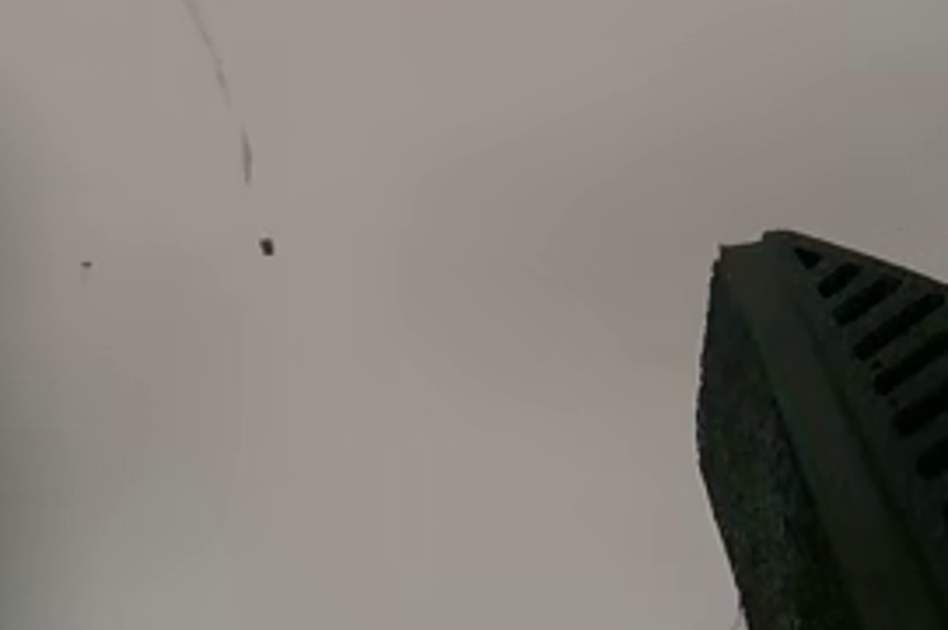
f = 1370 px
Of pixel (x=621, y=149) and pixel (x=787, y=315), pixel (x=621, y=149) is lower.
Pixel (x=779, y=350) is 28.0 centimeters above the table.
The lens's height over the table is 37.6 centimeters.
